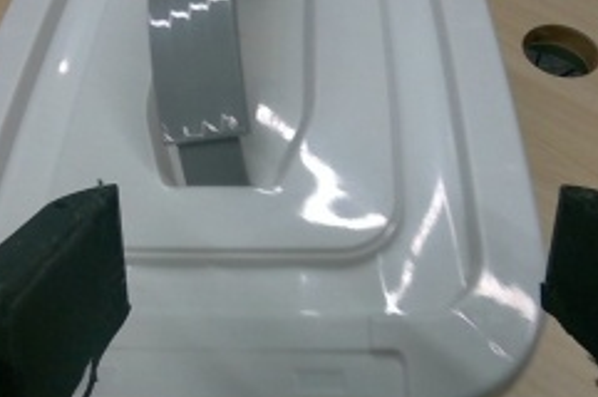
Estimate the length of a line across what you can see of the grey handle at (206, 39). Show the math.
Actual size ≈ 2.7 cm
Opposite edges: (150, 36), (239, 41)
Apparent size = √((239 - 150)² + (41 - 36)²) = 89 px
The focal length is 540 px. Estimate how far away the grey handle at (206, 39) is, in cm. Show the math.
Depth = focal length × actual size / apparent size = 540 × 2.7 / 89 = 16.4 cm
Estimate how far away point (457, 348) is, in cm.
12.9
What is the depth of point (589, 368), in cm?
24.5
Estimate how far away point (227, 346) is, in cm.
13.5
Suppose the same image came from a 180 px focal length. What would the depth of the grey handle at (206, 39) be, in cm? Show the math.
Depth = focal length × actual size / apparent size = 180 × 2.7 / 89 = 5.5 cm
